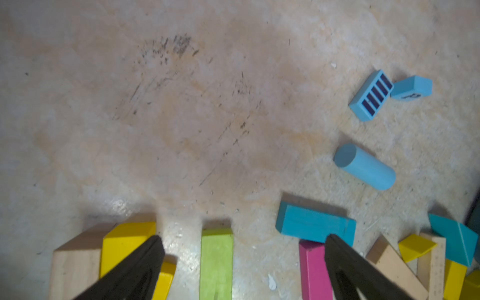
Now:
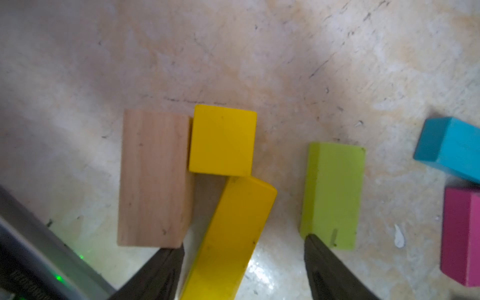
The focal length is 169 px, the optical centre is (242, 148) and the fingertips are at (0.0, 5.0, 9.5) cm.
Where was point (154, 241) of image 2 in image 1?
out of view
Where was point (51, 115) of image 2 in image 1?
out of view
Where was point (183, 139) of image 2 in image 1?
[96, 265]
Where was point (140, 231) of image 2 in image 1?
out of view
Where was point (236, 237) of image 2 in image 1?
out of view
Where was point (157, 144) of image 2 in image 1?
[75, 271]
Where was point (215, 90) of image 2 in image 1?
[129, 204]
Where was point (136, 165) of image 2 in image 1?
[59, 288]
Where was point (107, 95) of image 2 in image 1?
[41, 222]
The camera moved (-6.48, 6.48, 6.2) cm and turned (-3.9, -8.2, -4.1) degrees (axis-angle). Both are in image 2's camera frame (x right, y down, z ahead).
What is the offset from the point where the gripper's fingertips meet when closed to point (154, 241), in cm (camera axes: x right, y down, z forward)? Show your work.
Match in image 1: out of view, so can't triangulate
Estimated depth ≈ 7.7 cm
Right of the camera ≈ -4.0 cm
Down from the camera ≈ 4.0 cm
Offset = (right, down, depth) - fingertips = (-4.0, 4.0, 7.7) - (0.0, 5.0, 9.5) = (-4.0, -1.0, -1.8) cm
Between the fingers? maybe
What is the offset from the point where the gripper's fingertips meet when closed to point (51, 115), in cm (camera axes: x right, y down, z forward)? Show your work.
Match in image 1: out of view, so can't triangulate
Estimated depth ≈ 9.9 cm
Right of the camera = (x - centre x) * depth / focal length = (51 - 242) * 9.9 / 169 = -11.2 cm
Down from the camera = (y - centre y) * depth / focal length = (115 - 148) * 9.9 / 169 = -1.9 cm
Offset = (right, down, depth) - fingertips = (-11.2, -1.9, 9.9) - (0.0, 5.0, 9.5) = (-11.2, -6.9, 0.4) cm
Between the fingers? no
